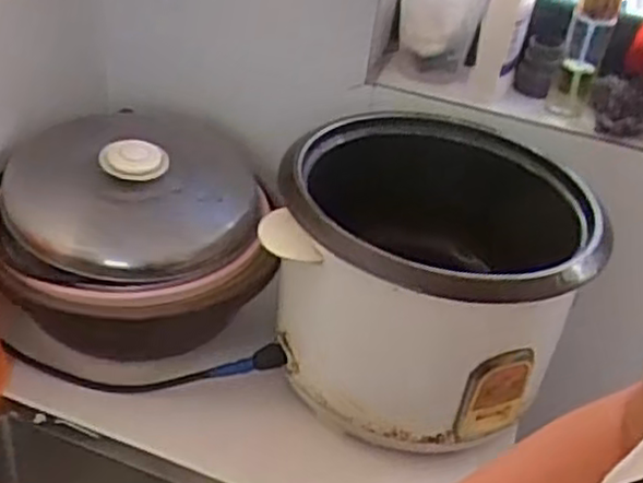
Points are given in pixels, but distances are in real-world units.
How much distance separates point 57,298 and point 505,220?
1.515 feet

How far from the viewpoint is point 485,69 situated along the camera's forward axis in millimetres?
871

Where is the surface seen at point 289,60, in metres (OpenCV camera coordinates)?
(-0.036, -0.204, 0.891)

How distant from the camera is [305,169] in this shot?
31.07 inches

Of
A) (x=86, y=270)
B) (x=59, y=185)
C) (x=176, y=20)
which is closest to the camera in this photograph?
(x=86, y=270)

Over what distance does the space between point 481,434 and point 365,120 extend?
340mm

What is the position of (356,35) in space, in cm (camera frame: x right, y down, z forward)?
(3.9, -23.4, 89.9)

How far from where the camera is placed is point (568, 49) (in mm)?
849

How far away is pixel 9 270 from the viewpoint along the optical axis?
0.732 m

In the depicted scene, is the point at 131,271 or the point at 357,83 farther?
the point at 357,83

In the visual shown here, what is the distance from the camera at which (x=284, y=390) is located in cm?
80.5

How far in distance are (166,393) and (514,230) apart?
0.400m

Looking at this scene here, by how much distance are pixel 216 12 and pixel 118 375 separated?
1.399 ft

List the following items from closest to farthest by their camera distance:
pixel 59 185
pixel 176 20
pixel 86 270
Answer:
pixel 86 270, pixel 59 185, pixel 176 20

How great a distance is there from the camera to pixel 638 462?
12.18 inches

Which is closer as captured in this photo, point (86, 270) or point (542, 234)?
point (86, 270)

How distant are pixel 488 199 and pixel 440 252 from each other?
0.247ft

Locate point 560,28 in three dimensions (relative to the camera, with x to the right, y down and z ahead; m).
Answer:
(0.270, -0.241, 0.908)

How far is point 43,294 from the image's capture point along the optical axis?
73.1 centimetres

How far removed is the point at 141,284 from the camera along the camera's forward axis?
0.735 meters

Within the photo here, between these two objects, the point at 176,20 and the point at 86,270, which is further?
the point at 176,20

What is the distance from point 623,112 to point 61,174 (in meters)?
0.595

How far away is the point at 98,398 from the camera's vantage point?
2.599 feet
